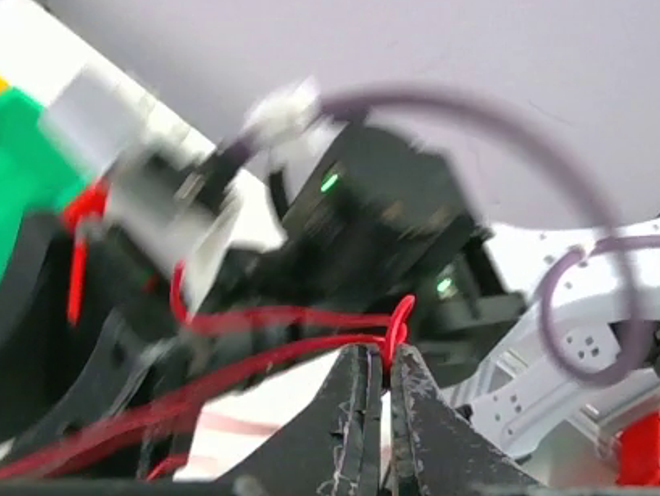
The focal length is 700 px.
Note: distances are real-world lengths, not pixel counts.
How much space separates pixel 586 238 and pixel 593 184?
0.460 m

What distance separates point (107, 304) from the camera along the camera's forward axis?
0.839ft

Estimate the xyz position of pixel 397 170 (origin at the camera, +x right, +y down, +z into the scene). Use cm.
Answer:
(2.7, -3.0, 27.8)

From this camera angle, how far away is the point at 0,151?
745 mm

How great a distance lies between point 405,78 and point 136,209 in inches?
25.38

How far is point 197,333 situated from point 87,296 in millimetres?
47

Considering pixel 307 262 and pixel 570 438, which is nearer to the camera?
pixel 307 262

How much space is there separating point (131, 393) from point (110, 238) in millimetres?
56

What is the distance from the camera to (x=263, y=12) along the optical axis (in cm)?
86.1

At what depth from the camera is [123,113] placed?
0.219 m

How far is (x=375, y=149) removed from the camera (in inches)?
10.98

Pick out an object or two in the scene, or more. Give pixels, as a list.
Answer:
- cables (258, 319)

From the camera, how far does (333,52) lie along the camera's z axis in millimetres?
853

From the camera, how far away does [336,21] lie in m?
0.831

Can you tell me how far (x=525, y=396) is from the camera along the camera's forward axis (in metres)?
0.620

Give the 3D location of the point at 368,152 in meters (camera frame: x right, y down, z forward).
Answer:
(0.016, -0.037, 0.277)

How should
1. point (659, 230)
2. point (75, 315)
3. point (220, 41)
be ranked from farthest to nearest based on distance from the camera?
point (220, 41) → point (659, 230) → point (75, 315)

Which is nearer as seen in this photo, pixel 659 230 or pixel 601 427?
pixel 659 230
